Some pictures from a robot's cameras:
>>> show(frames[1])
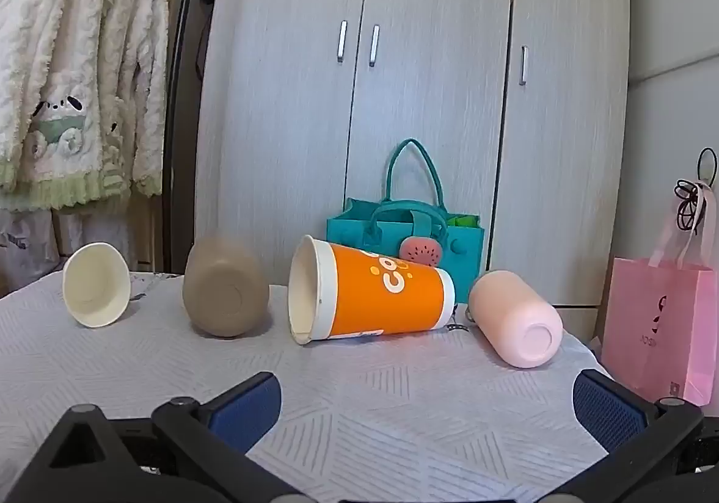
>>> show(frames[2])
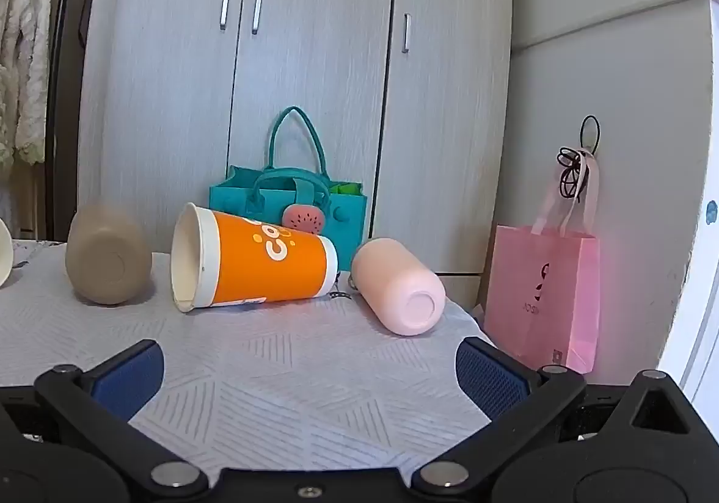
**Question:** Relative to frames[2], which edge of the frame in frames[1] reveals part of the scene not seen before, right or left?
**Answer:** left

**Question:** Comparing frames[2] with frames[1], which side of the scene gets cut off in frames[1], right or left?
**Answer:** right

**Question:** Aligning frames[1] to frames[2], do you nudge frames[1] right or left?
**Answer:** left

